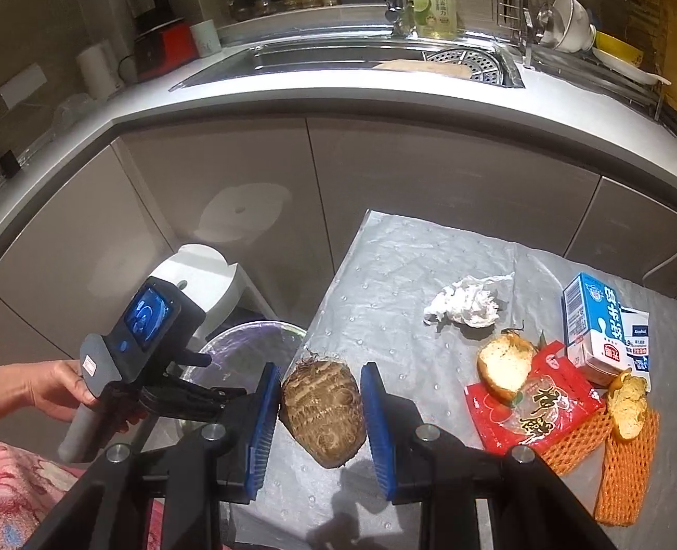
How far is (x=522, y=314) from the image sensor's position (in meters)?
0.311

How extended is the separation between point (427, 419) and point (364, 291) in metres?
0.155

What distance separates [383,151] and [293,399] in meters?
0.423

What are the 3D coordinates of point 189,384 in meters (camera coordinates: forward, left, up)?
(0.274, 0.144, -0.105)

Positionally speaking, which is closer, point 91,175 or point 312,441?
point 312,441

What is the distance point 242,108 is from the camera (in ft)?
1.545

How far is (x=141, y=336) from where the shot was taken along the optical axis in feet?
0.779

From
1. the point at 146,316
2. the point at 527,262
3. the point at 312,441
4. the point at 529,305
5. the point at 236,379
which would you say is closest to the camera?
the point at 312,441

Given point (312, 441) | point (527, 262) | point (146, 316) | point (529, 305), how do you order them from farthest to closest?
point (527, 262), point (529, 305), point (146, 316), point (312, 441)

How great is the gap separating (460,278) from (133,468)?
0.356 metres

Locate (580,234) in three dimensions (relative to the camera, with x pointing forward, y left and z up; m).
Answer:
(0.395, -0.381, 0.069)

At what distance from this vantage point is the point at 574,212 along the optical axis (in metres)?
0.377

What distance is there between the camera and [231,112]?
48.4 centimetres

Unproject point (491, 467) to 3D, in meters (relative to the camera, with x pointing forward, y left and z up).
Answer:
(0.062, -0.039, -0.047)

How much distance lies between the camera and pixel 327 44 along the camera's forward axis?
75.0cm

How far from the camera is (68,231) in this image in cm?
54.3

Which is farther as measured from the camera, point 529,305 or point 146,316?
point 529,305

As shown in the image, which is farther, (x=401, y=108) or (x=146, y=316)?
(x=401, y=108)

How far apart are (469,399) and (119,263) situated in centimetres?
85.5

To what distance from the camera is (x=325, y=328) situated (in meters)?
0.328

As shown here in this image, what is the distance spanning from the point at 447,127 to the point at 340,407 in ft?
1.311

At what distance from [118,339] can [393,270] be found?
303mm

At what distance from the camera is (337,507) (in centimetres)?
21.3
